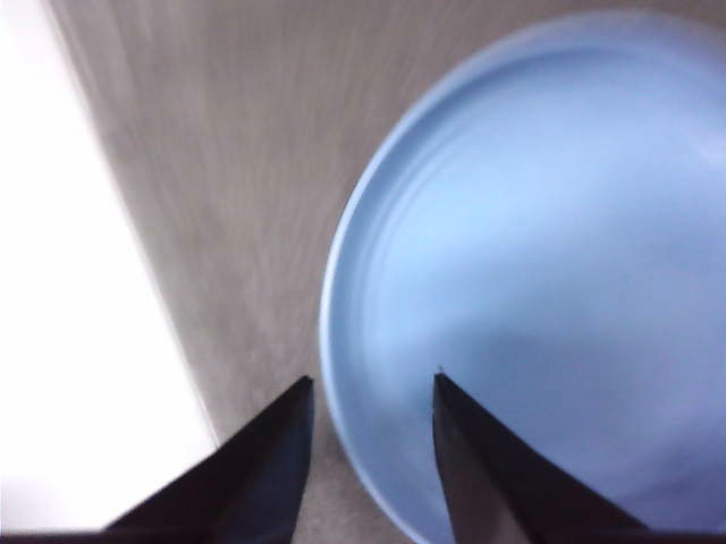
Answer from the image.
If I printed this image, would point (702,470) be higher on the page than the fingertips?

no

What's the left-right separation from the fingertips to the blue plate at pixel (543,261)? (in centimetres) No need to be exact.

6 to the right

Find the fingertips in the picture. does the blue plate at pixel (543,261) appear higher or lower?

higher

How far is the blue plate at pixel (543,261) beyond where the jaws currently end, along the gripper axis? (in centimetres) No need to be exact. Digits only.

8

